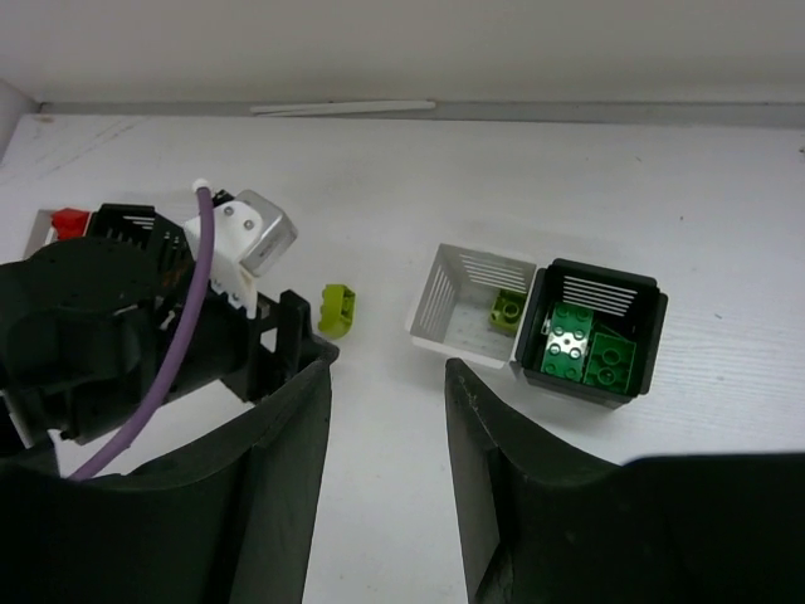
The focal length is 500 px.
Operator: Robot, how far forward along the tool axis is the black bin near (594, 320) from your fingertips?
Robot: 17.0 centimetres forward.
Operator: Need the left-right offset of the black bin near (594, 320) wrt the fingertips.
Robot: From here, 16.1 centimetres to the right.
